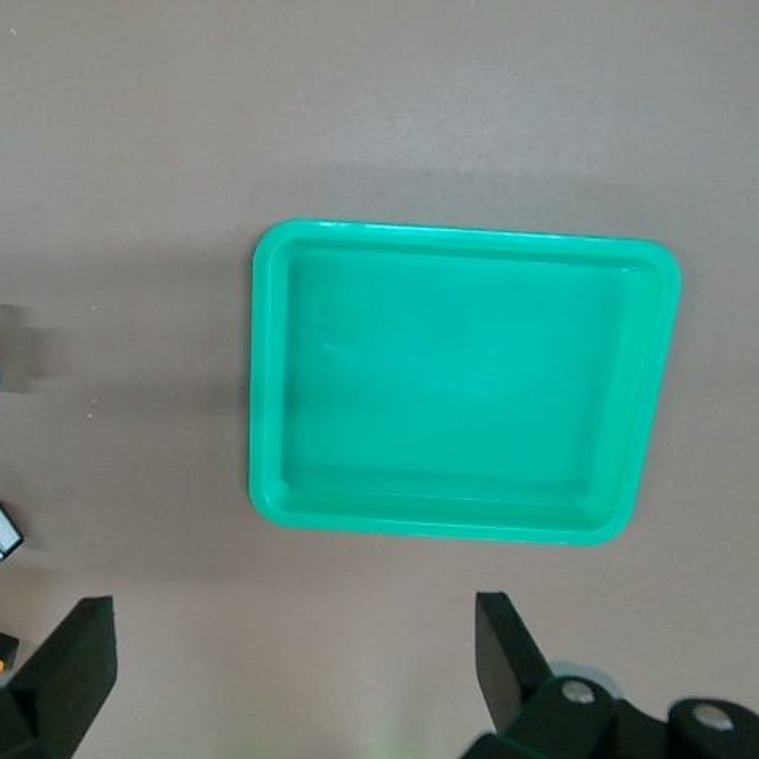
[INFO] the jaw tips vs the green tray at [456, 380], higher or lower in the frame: lower
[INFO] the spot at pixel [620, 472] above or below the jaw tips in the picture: above
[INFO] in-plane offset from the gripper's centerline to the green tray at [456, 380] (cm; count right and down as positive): (12, -2)
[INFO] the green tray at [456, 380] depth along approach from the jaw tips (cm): 36
